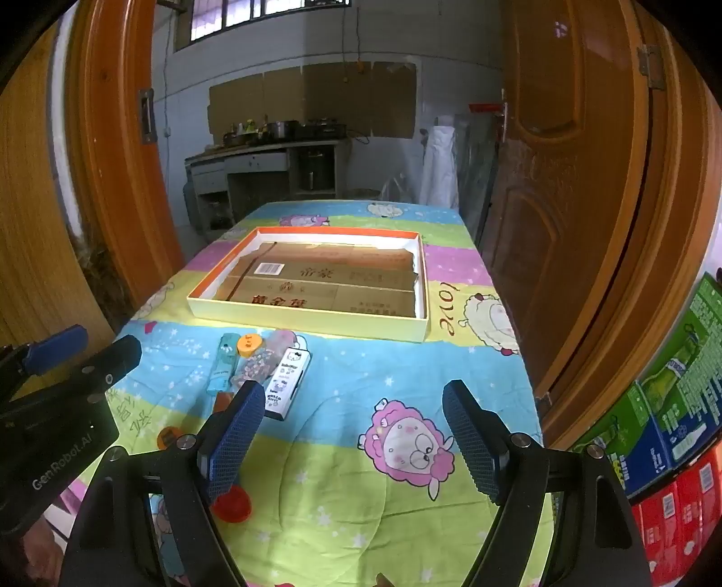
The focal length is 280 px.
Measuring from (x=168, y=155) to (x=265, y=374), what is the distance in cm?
303.6

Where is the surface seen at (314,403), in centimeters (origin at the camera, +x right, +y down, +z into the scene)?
(-3.7, 8.6, 24.1)

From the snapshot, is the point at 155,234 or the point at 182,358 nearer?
the point at 182,358

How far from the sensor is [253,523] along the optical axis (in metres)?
0.15

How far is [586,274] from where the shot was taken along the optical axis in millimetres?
428

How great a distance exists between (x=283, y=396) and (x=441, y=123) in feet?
7.55

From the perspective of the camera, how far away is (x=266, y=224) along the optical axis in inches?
23.61

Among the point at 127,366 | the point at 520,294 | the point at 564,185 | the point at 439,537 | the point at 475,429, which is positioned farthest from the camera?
the point at 520,294

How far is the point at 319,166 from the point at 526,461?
1.97 m

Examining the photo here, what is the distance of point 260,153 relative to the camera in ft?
5.24

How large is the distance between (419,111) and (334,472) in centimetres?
233.6

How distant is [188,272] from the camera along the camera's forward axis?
43.0 cm

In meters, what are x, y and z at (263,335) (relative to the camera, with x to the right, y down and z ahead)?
(-0.106, 0.030, 0.307)

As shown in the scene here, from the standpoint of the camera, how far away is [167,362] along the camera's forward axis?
0.888 ft

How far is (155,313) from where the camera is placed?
13.40 inches

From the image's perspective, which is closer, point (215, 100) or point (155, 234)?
point (155, 234)

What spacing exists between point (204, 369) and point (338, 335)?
15.7 centimetres

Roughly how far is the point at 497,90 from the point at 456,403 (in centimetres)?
253.0

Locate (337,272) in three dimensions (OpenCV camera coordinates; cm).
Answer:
(-2.6, -5.3, 40.1)

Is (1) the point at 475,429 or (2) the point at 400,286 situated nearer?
(1) the point at 475,429

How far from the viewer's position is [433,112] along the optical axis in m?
1.73

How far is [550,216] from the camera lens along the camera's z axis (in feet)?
1.90

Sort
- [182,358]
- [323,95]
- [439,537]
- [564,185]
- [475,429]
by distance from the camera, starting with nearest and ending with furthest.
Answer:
[475,429] → [439,537] → [182,358] → [564,185] → [323,95]
